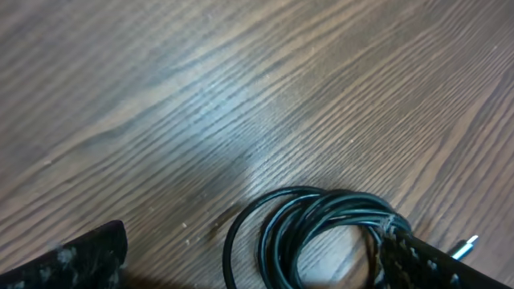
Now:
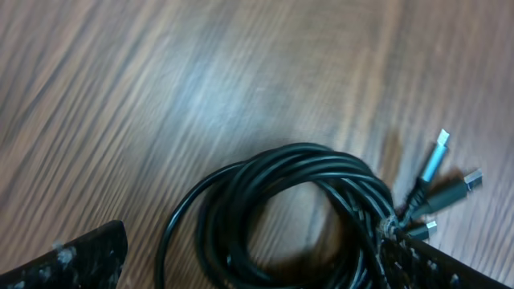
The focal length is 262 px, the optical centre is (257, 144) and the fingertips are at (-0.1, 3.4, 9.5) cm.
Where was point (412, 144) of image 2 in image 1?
[438, 234]
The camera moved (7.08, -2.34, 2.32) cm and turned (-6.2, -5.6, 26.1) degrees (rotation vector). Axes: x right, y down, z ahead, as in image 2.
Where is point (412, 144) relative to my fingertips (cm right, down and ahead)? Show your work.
In image 1: (438, 234)
Lens distortion: small
Without the rotation = (438, 234) rotated by (6.2, 5.6, -26.1) degrees = (492, 111)
Disparity in x = 492 - 412 = 80 px
Pixels from centre = 492 - 257 = 235 px
Depth = (focal length * move right - pixels from centre * move ahead) / disparity = (262 * 7.08 - 235 * 2.32) / 80 = (1854.96 - 545.2) / 80 = 1309.76 / 80 = 16.4 cm
Right of the camera = (x - centre x) * depth / focal length = (412 - 257) * 16.4 / 262 = 9.7 cm
Down from the camera = (y - centre y) * depth / focal length = (144 - 144) * 16.4 / 262 = 0.0 cm
From the fingertips = (right, down, depth) - fingertips = (9.7, 0.0, 16.4) - (-0.1, 3.4, 9.5) = (9.8, -3.4, 6.9) cm
Between the fingers? no
